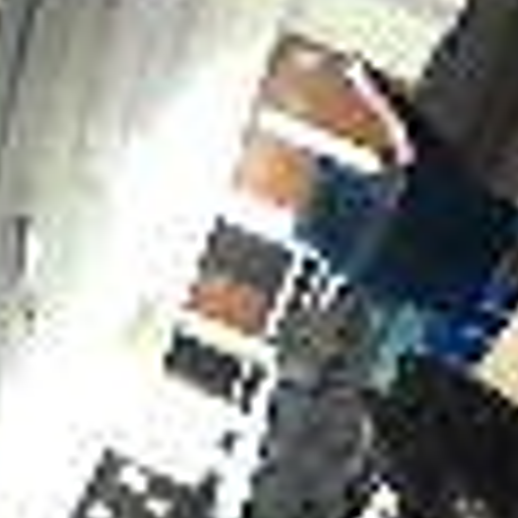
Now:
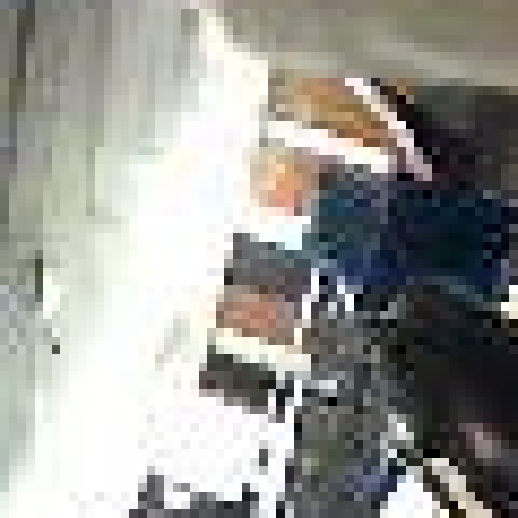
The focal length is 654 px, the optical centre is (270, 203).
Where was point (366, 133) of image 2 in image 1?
[357, 133]
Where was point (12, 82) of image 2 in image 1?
[17, 43]
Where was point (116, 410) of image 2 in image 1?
[82, 383]
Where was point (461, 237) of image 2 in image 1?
[449, 234]
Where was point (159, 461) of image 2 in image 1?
[119, 440]
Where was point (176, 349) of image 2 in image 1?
[146, 329]
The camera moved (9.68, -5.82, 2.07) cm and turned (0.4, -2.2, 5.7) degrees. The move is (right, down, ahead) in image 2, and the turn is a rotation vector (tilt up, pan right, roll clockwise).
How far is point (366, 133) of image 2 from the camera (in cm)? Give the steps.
In image 1: (357, 133)
Lens distortion: small
Corrected for the turn = (357, 133) rotated by (-0.4, 2.2, -5.7) degrees = (375, 128)
Disparity in x = 375 - 366 = 9 px, too small to triangulate
Depth ≈ 578.6 cm
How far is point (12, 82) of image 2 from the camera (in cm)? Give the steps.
In image 1: (17, 43)
Lens distortion: too large to triangulate
Depth ≈ 380.9 cm
